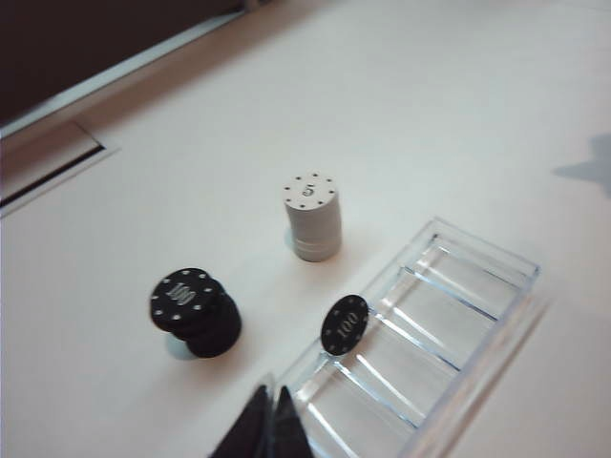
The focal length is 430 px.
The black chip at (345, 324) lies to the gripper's right.
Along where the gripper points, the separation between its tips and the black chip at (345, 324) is 13.5 cm.
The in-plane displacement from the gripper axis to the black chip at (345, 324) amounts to 2.7 cm right and 9.6 cm down.
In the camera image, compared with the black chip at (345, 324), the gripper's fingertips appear lower.
